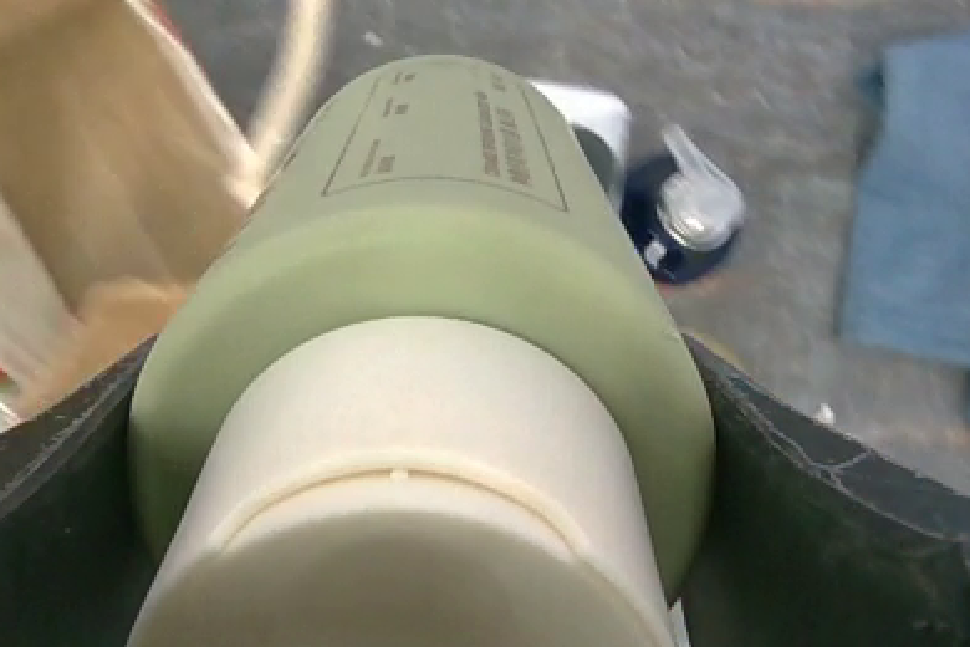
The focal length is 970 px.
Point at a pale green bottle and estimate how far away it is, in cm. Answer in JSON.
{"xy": [421, 416], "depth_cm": 8.1}
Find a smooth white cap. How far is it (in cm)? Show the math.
Location: (399, 645)
Endpoints: (155, 584), (657, 584)
Apparent size = 657 − 155 = 502 px
Actual size ≈ 4.0 cm
Depth = focal length × actual size ÷ apparent size = 970 × 4.0 ÷ 502 = 7.7 cm
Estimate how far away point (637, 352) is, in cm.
10.4
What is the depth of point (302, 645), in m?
0.076
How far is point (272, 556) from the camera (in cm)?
7.3
